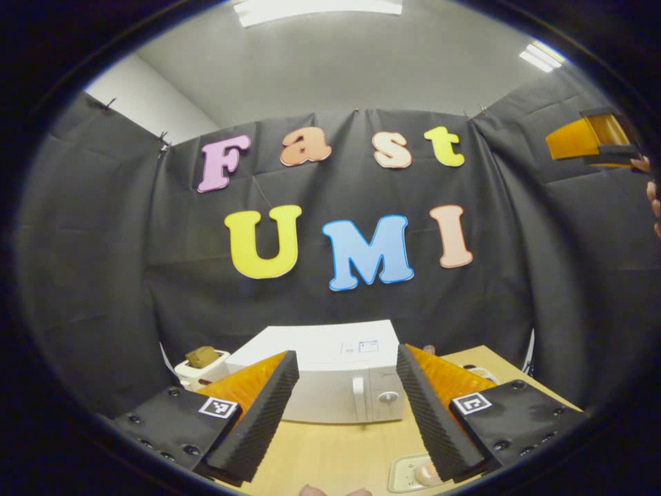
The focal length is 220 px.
[INFO] the knob at pixel x=388, y=397 distance from viewpoint: 14.8 in
[INFO] straight-line distance the knob at pixel x=388, y=397 to the vertical handle at pixel x=359, y=399: 2.7 in
[INFO] nearer of the vertical handle at pixel x=359, y=399 and the surface at x=500, y=229: the vertical handle at pixel x=359, y=399
[INFO] measured depth of the surface at x=436, y=247: 35.8 in
[INFO] the surface at x=199, y=357–the surface at x=436, y=247 distance: 42.4 in
[INFO] Euclidean the surface at x=341, y=123–the surface at x=500, y=229: 40.7 in
[INFO] 3D dist the surface at x=505, y=284 to the surface at x=323, y=105: 108.8 in
